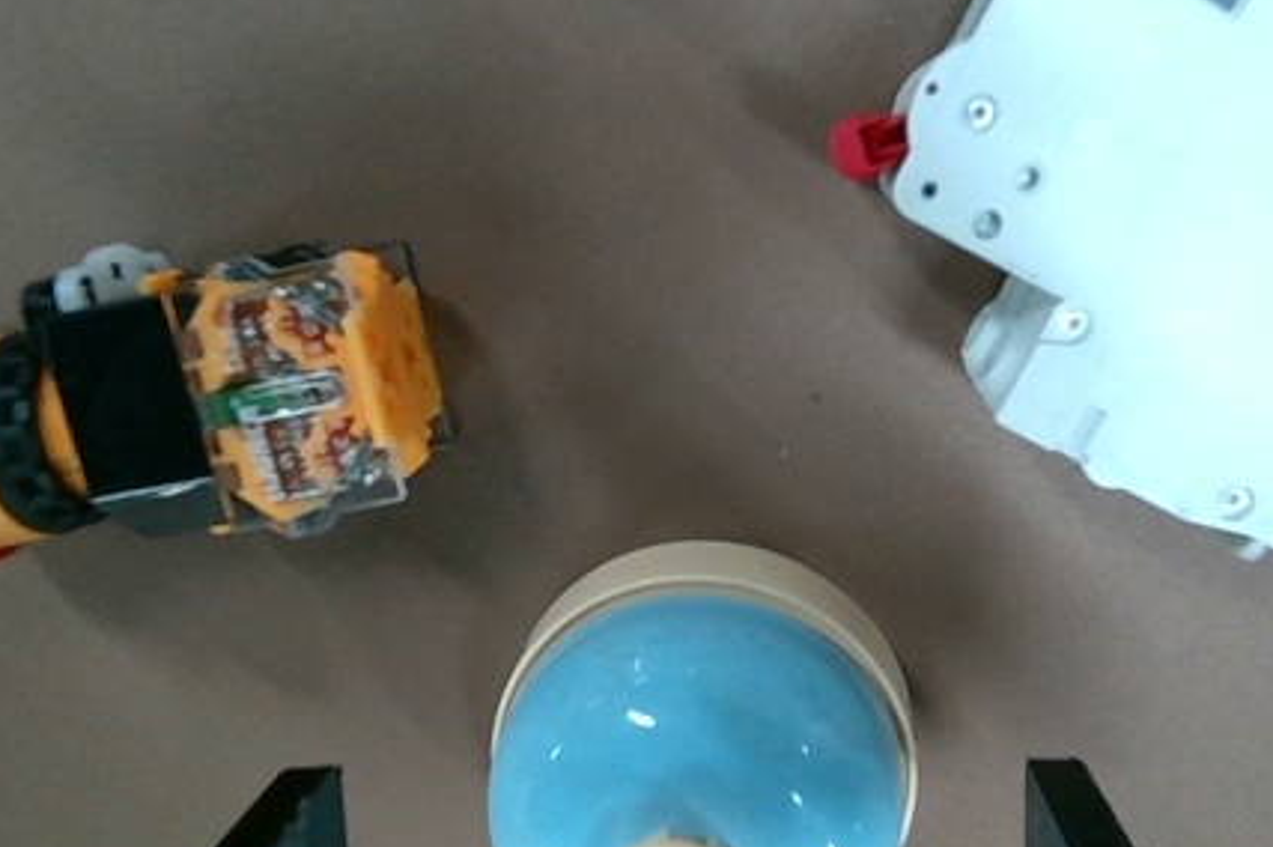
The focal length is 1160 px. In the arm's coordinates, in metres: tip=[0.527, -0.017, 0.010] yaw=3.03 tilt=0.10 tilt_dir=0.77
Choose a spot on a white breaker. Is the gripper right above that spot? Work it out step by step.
White breaker: at (1220, 120)
Where the gripper would land: (685, 782)
Offset right in the picture ≈ 0.063 m
Offset up in the picture ≈ 0.091 m
Picture right, in the arm's axes = (cos(yaw), sin(yaw)) = (cos(3.03), sin(3.03)) = (-0.994, 0.111)
Picture up, in the arm's axes = (-sin(yaw), cos(yaw)) = (-0.111, -0.994)
Move = offset right × picture right + offset up × picture up = 0.063 × (-0.994, 0.111) + 0.091 × (-0.111, -0.994) = (-0.073, -0.083) m
Target = tip + move = (0.527, -0.017) + (-0.073, -0.083) = (0.454, -0.100) m
Distance to move = √((-0.073)² + (-0.083)²) = 0.111 m
Lined up (within 0.02 m)? 0.111 ≥ 0.02, so no
